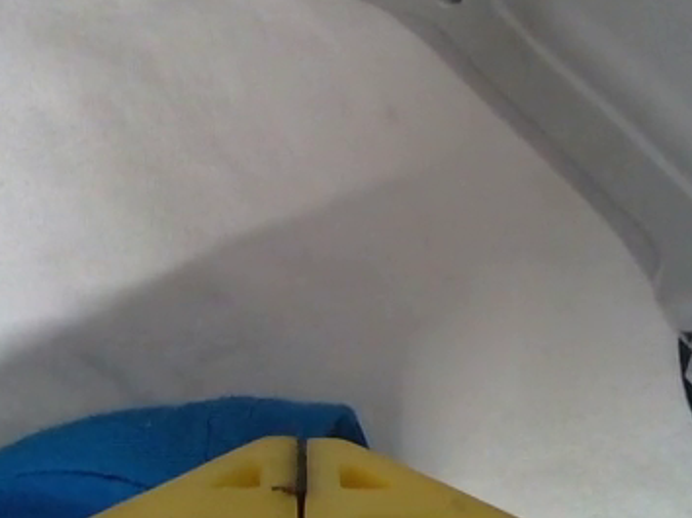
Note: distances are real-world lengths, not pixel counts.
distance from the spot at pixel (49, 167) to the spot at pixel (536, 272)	3.6 in
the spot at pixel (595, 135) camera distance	4.8 in
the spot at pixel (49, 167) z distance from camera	5.7 in
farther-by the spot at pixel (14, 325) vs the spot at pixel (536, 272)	1.2 in
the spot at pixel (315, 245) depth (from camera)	5.2 in
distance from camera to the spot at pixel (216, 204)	5.4 in
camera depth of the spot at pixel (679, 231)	4.6 in
